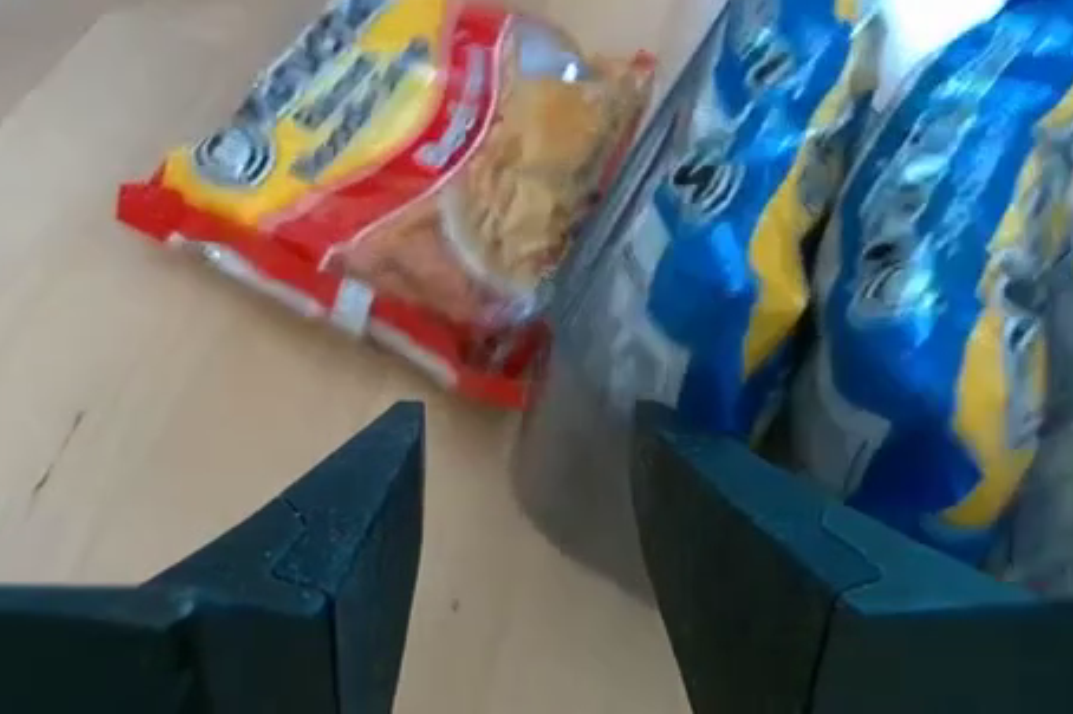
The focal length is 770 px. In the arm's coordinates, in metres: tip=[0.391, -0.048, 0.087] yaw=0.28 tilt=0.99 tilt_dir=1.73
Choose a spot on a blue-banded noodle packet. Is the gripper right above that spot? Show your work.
Blue-banded noodle packet: at (700, 277)
Spot straight below the gripper: (431, 592)
Error right in the picture: about 0.023 m
Error up in the picture: about 0.017 m
Picture right, in the arm's axes = (cos(yaw), sin(yaw)) = (cos(0.28), sin(0.28)) = (0.961, 0.276)
Picture up, in the arm's axes = (-sin(yaw), cos(yaw)) = (-0.276, 0.961)
Move = error right * picture right + error up * picture up = 0.023 * (0.961, 0.276) + 0.017 * (-0.276, 0.961) = (0.017, 0.023) m
Target = tip + move = (0.391, -0.048) + (0.017, 0.023) = (0.408, -0.025) m
Length of the move = sqrt(0.017^2 + 0.023^2) = 0.029 m
Lined up (within 0.02 m)? 0.029 >= 0.02, so no
